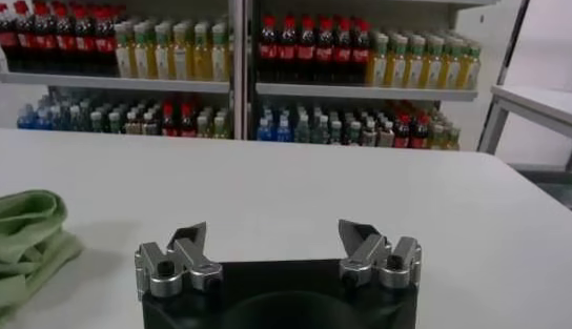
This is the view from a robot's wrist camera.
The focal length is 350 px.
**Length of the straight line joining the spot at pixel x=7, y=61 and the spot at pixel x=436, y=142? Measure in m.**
1.734 m

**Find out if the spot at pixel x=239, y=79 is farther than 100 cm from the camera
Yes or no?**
Yes

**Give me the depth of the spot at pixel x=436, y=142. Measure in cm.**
146.3 cm

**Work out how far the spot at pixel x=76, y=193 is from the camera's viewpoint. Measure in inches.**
16.5 in

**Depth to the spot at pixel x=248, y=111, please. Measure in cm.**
132.5 cm

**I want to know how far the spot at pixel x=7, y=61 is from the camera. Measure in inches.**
52.6 in

